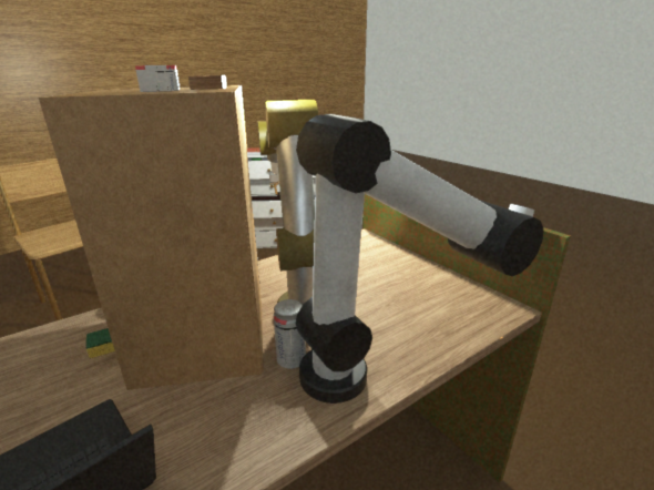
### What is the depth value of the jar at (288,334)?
31.4 inches.

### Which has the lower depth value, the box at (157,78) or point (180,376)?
The box at (157,78).

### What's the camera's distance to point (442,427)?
58.5 inches.

